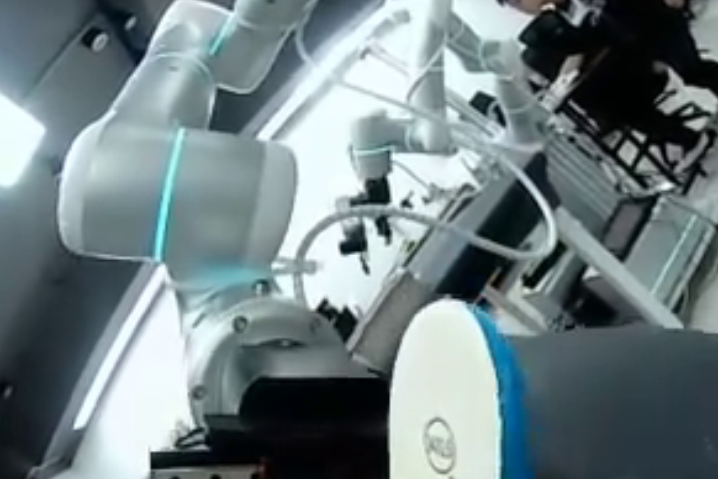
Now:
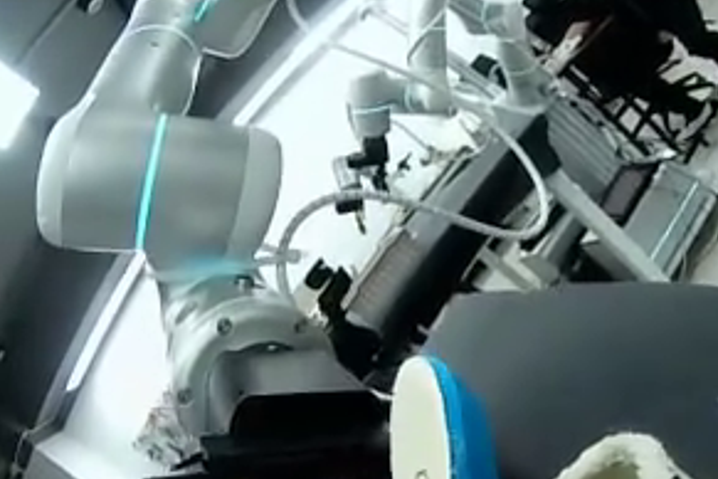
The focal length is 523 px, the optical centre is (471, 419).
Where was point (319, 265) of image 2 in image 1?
[325, 304]
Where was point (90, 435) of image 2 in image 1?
[97, 474]
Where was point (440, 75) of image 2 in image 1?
[439, 114]
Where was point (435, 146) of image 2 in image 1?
[436, 184]
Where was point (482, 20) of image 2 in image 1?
[479, 58]
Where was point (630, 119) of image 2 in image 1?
[628, 152]
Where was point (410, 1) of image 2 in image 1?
[409, 40]
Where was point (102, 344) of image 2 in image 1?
[110, 381]
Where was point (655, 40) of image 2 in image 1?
[650, 71]
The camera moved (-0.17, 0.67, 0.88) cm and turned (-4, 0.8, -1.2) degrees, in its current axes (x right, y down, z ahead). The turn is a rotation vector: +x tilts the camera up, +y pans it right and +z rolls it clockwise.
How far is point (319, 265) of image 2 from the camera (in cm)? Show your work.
In image 1: (325, 304)
Lens distortion: too large to triangulate
Depth ~ 350.2 cm
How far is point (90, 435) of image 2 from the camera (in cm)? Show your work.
In image 1: (97, 474)
Lens distortion: too large to triangulate
Depth ~ 405.0 cm
